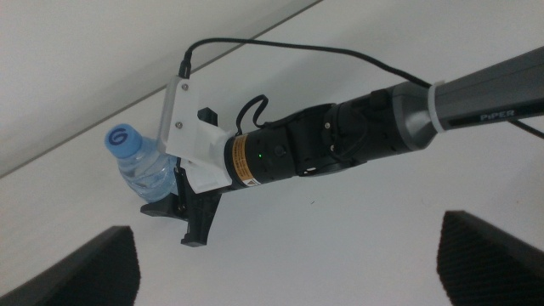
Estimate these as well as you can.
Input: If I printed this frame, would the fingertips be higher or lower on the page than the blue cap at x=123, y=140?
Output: lower
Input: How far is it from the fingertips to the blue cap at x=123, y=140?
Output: 30.2 centimeters
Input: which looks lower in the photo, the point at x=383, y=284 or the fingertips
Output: the point at x=383, y=284
